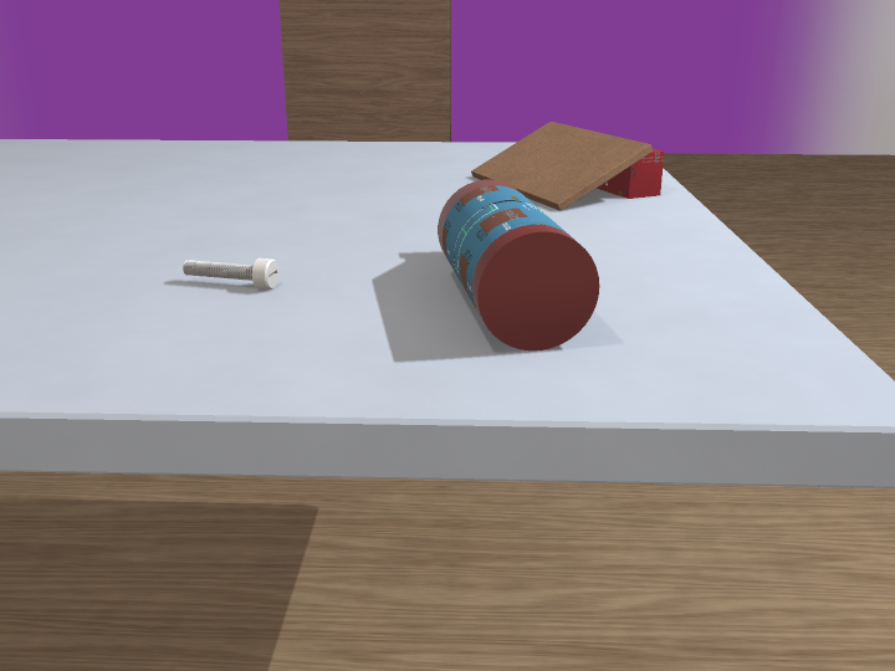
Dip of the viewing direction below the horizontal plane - 21 deg
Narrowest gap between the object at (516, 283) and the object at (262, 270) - 0.103 m
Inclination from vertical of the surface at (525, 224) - 83 deg
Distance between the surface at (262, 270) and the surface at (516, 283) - 0.177 m
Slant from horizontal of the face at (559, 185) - 26 deg
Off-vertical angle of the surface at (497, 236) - 54 deg
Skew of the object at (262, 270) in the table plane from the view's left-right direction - 14 deg
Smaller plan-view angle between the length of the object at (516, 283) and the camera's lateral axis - 81 deg
